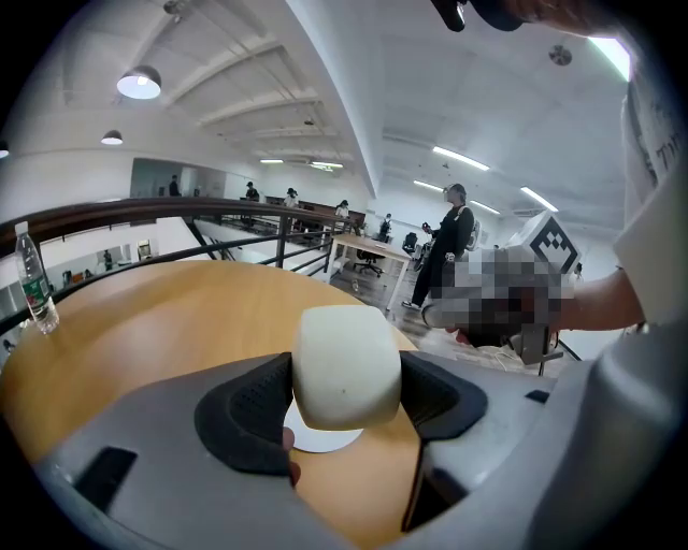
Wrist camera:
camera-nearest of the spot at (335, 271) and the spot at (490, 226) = the spot at (335, 271)
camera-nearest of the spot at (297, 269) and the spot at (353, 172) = the spot at (297, 269)
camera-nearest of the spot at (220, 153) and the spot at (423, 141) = the spot at (423, 141)
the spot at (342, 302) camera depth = 1.7 feet
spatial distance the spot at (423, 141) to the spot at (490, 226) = 15.7 feet
